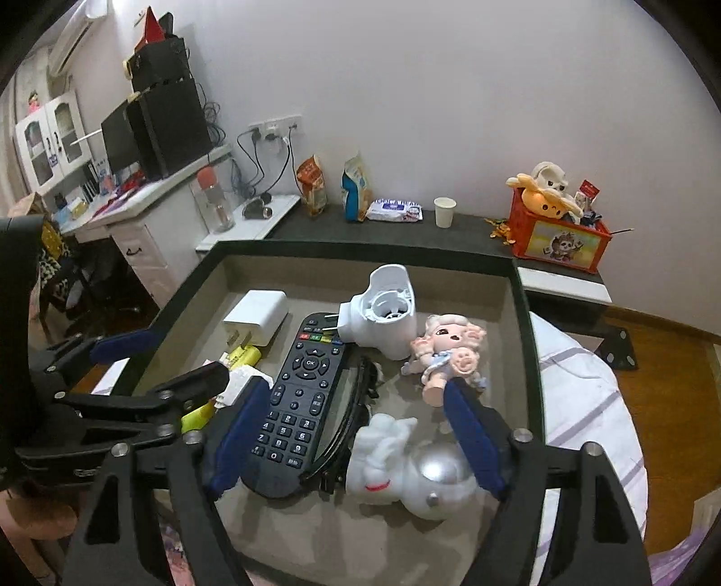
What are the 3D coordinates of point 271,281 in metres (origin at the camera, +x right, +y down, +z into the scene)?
(-0.085, -0.028, 0.270)

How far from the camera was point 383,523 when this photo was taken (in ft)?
0.430

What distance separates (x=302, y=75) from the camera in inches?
27.90

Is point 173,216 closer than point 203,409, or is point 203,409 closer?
point 203,409

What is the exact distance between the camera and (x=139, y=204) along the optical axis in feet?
2.117

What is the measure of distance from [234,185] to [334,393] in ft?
3.933

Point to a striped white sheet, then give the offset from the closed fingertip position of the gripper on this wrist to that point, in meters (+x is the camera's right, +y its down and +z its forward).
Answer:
(581, 383), offset (0.184, 0.024, 0.037)

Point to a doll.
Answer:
(445,355)

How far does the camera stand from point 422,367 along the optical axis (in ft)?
0.553

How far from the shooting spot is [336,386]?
7.60 inches

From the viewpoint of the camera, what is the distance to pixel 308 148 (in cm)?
93.2

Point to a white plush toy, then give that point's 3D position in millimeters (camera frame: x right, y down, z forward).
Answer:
(405, 464), at (24, 75, 119)

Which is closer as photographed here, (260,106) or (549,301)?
(549,301)

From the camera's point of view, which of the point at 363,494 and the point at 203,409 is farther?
the point at 203,409

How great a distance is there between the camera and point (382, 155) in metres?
0.884

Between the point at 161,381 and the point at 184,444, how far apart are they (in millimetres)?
173

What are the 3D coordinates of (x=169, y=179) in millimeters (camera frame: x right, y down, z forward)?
(-660, -463, 744)

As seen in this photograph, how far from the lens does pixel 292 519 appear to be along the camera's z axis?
0.136 metres

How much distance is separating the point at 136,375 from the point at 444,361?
0.229 m

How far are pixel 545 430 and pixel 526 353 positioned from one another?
2.19 inches
